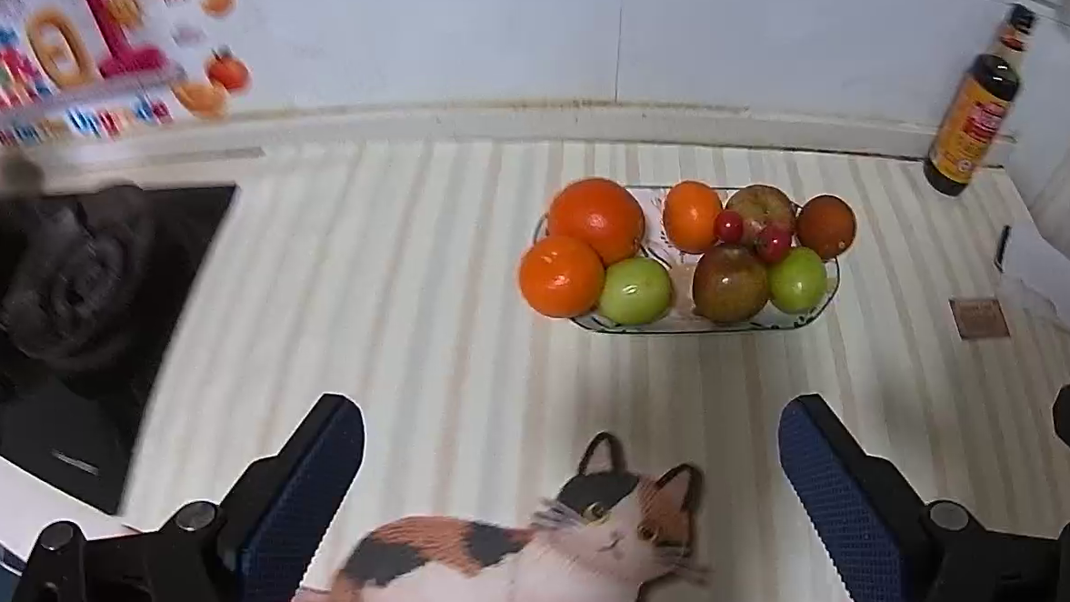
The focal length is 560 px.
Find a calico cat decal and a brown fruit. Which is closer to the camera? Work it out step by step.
Calico cat decal: pixel (455, 590), depth ≈ 32.9 cm
Brown fruit: pixel (734, 285), depth ≈ 41.7 cm
Comparison: 32.9 < 41.7
Closer to the camera: calico cat decal
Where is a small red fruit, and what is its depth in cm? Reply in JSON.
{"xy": [728, 225], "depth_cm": 44.5}
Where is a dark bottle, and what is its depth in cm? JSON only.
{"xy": [975, 117], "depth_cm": 47.2}
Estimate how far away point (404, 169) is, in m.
0.581
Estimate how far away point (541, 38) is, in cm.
51.7
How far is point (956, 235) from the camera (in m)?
0.518
